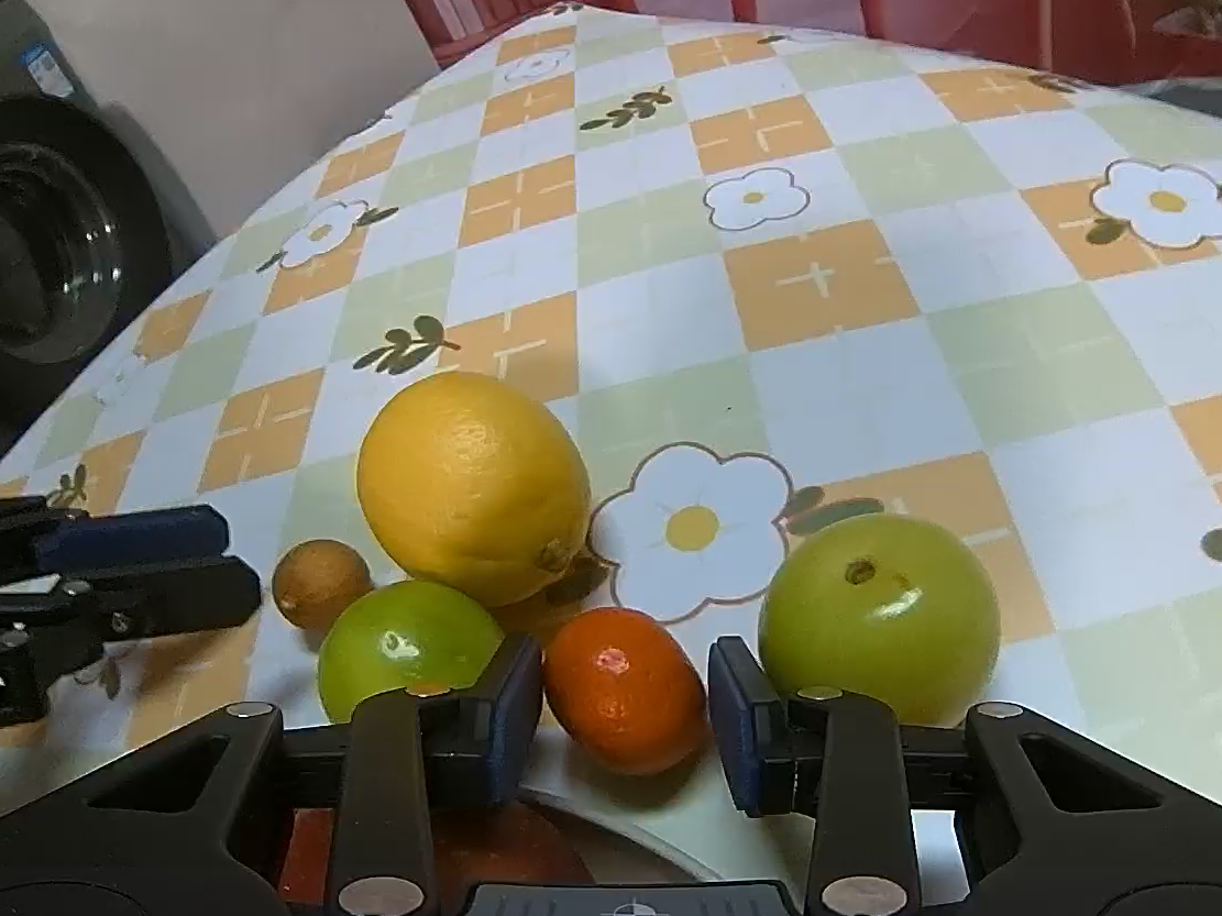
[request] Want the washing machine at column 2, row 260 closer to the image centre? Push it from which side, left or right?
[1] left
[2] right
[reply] 1
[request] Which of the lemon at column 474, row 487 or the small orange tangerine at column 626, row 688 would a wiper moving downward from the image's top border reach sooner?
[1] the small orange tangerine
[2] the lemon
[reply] 2
